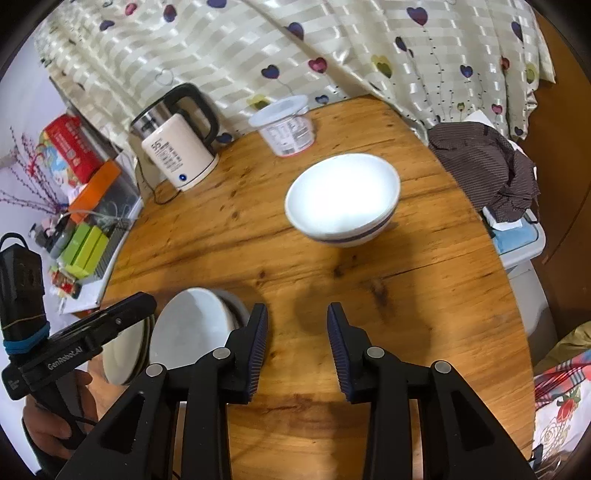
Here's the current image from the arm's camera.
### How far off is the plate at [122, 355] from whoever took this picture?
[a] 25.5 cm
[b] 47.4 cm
a

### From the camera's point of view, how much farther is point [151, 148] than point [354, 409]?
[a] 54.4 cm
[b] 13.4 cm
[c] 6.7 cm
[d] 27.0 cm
d

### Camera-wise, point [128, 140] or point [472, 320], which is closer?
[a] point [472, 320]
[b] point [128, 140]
a

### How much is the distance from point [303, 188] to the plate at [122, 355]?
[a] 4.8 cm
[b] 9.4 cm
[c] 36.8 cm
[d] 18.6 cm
c

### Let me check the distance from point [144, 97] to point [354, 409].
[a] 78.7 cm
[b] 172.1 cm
a

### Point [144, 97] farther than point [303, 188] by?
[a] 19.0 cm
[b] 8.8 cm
a

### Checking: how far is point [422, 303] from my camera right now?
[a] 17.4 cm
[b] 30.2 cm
a

